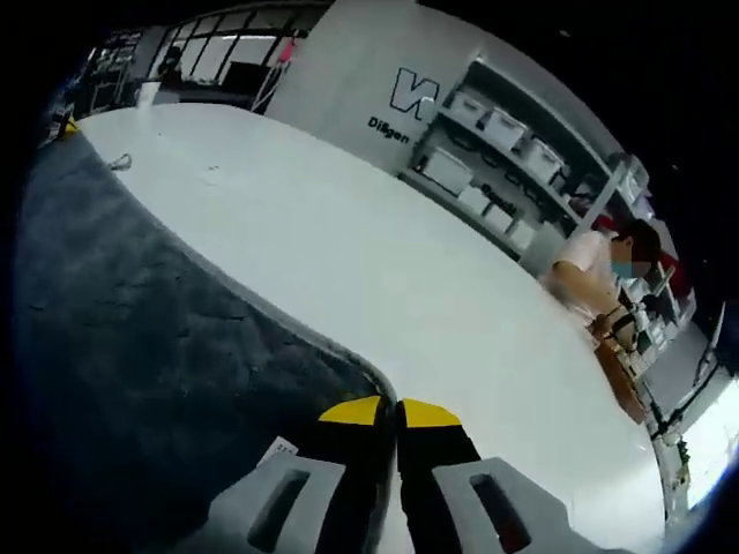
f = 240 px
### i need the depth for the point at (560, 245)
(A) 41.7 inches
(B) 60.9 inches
(A) 41.7 inches

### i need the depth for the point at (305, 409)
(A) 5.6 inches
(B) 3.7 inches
(B) 3.7 inches

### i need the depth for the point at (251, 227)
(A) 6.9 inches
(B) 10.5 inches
(A) 6.9 inches

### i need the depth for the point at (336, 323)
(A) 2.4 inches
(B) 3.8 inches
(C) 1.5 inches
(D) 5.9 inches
(D) 5.9 inches

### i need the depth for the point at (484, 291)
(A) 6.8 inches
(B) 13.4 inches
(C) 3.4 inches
(B) 13.4 inches

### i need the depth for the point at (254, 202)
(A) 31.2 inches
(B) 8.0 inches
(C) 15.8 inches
(B) 8.0 inches

